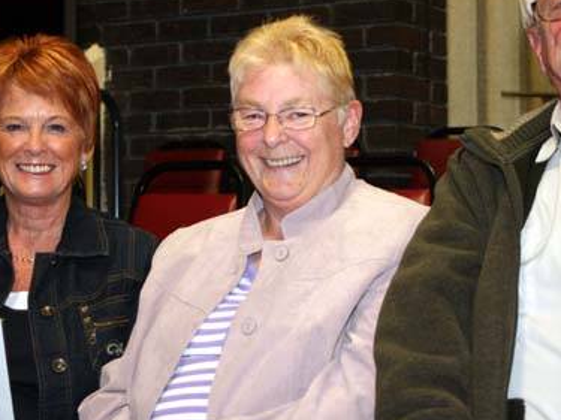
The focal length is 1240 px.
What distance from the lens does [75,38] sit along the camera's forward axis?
617 centimetres

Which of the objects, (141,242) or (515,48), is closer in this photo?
(141,242)

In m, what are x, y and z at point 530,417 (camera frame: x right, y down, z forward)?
(0.41, 0.34, 2.05)

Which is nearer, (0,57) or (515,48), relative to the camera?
(0,57)

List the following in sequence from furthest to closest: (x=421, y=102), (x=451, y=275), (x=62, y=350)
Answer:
(x=421, y=102) → (x=62, y=350) → (x=451, y=275)

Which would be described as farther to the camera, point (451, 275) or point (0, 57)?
point (0, 57)

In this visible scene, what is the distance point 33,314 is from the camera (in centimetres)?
255

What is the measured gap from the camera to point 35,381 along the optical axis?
2.53 meters

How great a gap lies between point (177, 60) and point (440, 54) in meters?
1.25

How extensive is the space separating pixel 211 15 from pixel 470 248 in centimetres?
371

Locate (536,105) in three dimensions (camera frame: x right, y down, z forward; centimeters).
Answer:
(114, -47, 551)

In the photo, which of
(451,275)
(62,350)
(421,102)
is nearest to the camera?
(451,275)

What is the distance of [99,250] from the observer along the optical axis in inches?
103

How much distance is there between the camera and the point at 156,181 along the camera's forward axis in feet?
16.4

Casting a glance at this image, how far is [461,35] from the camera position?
5439 mm

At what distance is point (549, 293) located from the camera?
2089 millimetres

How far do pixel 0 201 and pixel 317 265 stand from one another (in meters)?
0.87

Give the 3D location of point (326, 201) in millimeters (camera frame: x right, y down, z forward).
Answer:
(88, -17, 2347)

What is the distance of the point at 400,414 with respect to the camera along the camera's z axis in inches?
78.0

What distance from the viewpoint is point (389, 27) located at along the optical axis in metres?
5.16

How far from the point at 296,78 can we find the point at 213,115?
3.35 metres

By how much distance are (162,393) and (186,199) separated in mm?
1167

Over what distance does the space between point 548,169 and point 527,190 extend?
6 centimetres
